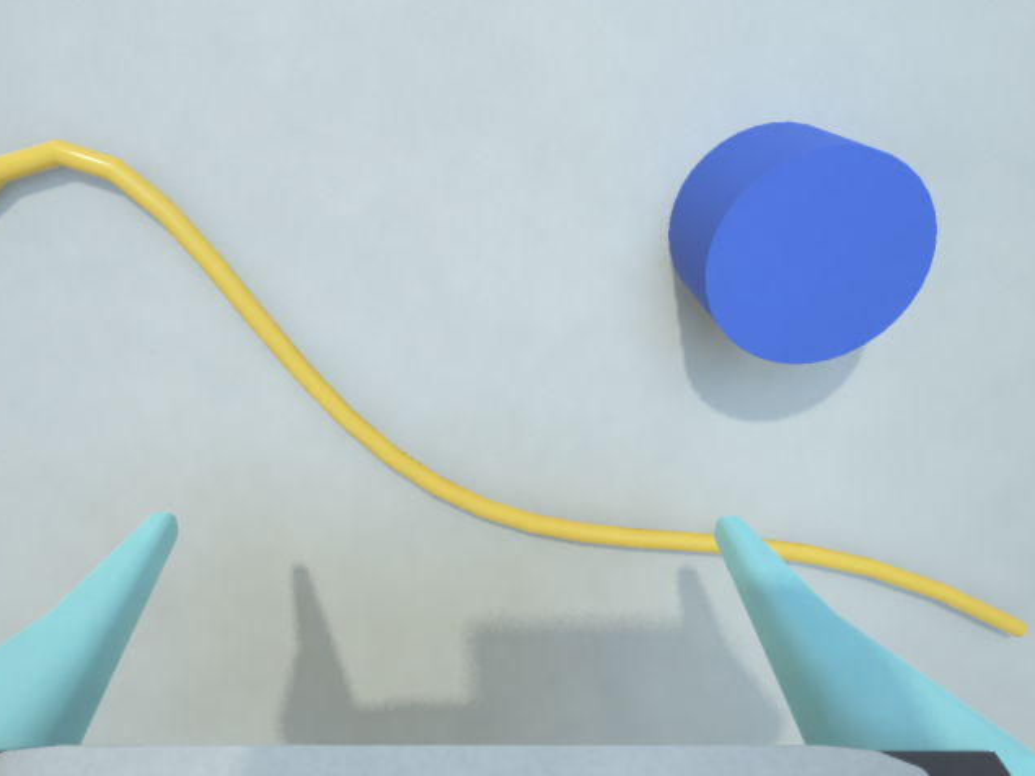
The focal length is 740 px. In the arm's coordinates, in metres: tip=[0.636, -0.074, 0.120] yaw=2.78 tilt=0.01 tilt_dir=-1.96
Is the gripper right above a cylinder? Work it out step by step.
Cylinder: at (802, 240)
Where the gripper would land: (449, 398)
Offset right in the image ≈ 0.057 m
Offset up in the image ≈ 0.043 m
Image right, in the arm's axes = (cos(yaw), sin(yaw)) = (cos(2.78), sin(2.78)) = (-0.935, 0.354)
Image up, in the arm's axes = (-sin(yaw), cos(yaw)) = (-0.354, -0.935)
Move = offset right × image right + offset up × image up = 0.057 × (-0.935, 0.354) + 0.043 × (-0.354, -0.935) = (-0.069, -0.020) m
Target = tip + move = (0.636, -0.074) + (-0.069, -0.020) = (0.567, -0.094) m
Length of the move = √((-0.069)² + (-0.020)²) = 0.072 m
Lined up (within 0.02 m)? 0.072 ≥ 0.02, so no
